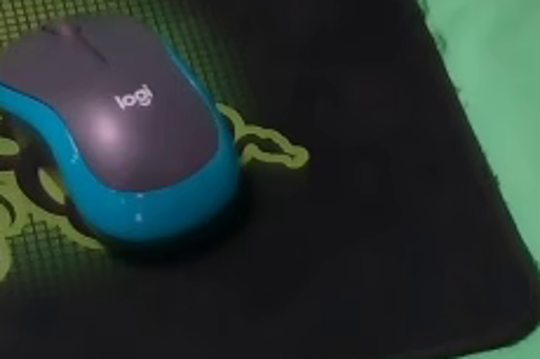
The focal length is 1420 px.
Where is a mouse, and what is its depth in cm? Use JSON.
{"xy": [137, 137], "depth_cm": 41.6}
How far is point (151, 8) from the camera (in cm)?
49.3
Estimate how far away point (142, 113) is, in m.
0.418
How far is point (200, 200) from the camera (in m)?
0.422
